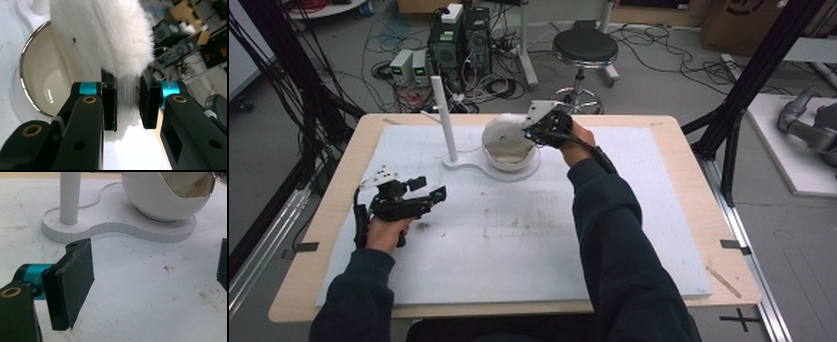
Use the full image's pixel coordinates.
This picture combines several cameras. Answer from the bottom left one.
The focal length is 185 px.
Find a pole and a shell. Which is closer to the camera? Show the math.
Pole: at (70, 180), depth: about 18.9 cm
Shell: at (159, 193), depth: about 22.9 cm
Compare the depths: 18.9 < 22.9
Answer: pole
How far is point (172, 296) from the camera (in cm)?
19.6
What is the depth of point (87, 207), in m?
0.260
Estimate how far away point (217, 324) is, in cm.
18.5
